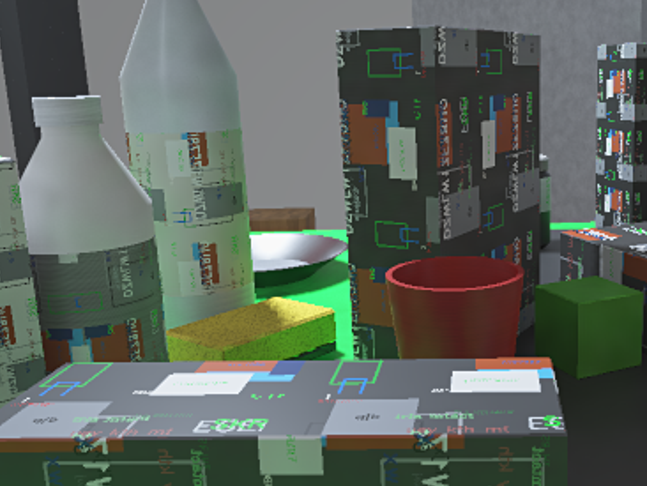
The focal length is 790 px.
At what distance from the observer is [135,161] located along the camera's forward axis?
562 millimetres

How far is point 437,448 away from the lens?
0.249 m

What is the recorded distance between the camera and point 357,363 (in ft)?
1.040

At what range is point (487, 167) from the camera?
48.8 cm

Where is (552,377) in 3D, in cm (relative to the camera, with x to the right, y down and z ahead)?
(8.5, 5.0, 28.5)

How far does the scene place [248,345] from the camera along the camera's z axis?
499 mm

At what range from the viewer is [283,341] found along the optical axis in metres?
0.519

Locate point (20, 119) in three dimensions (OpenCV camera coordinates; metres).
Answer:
(-0.647, -0.270, 1.896)

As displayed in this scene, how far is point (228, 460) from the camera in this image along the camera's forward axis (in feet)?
0.865

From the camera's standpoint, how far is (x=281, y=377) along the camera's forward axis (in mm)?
309

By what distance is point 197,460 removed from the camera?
26.6 centimetres
